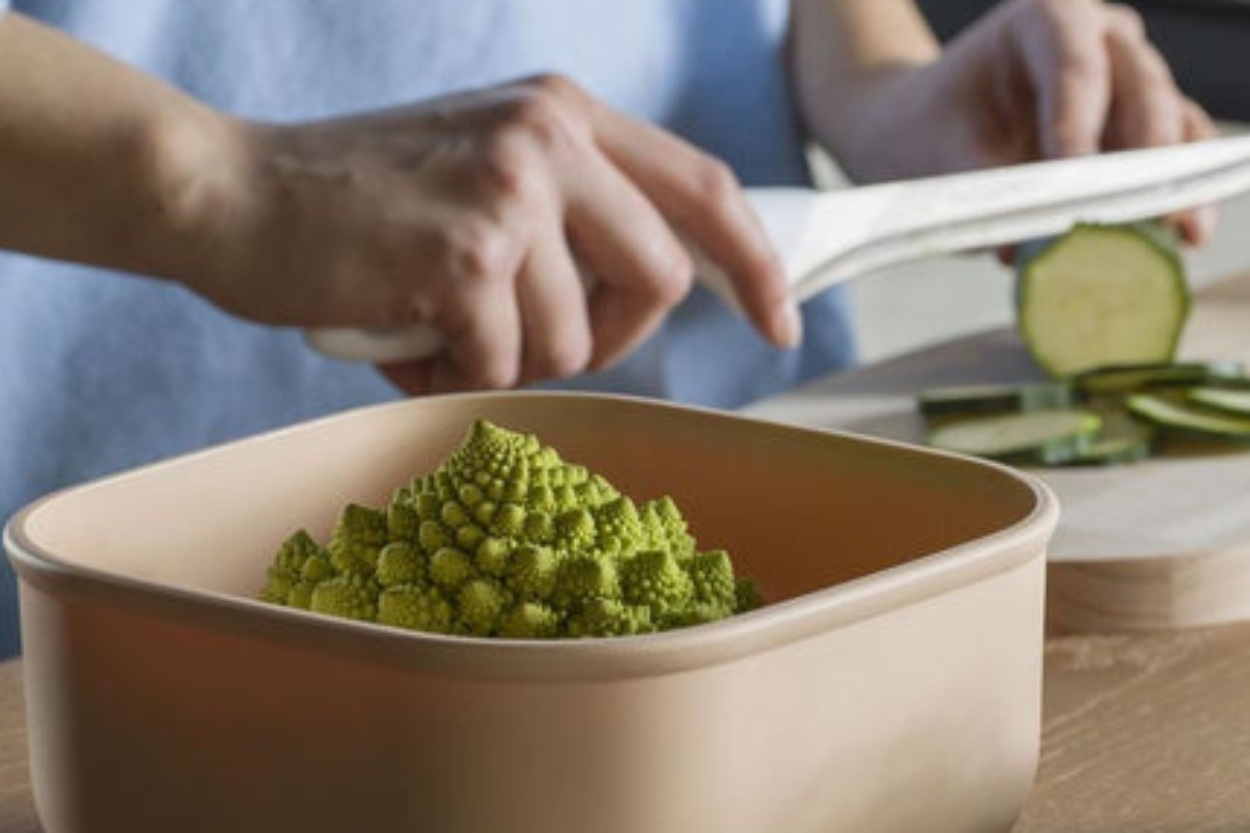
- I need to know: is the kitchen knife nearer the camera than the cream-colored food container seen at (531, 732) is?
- no
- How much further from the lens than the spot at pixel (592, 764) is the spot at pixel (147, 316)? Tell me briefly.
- Roughly 0.57 m.
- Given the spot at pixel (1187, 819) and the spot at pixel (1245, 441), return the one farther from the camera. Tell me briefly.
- The spot at pixel (1245, 441), it's more distant.
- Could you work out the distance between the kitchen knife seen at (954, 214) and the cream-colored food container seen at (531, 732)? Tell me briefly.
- Just about 0.46 m.
